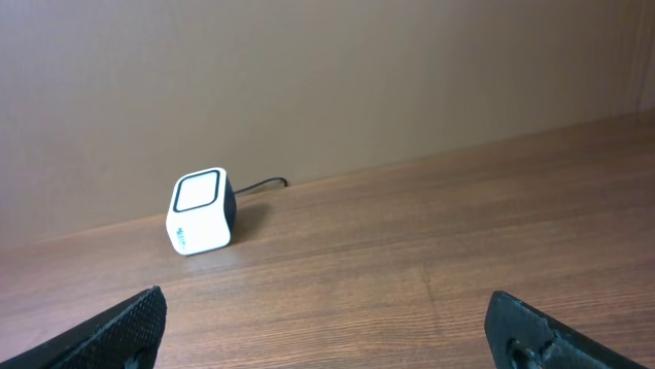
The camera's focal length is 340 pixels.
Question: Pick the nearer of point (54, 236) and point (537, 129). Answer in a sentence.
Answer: Point (537, 129) is nearer the lens.

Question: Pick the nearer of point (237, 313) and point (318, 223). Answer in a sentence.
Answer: Point (237, 313) is nearer the lens.

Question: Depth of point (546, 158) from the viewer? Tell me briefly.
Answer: Estimated at 51.1 centimeters.

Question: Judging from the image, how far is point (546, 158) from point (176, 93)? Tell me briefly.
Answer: Around 60.8 centimeters, point to point.

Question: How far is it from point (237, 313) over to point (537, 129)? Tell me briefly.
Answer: Close to 57.4 centimeters.

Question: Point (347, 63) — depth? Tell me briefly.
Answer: Roughly 54.3 centimeters from the viewpoint.

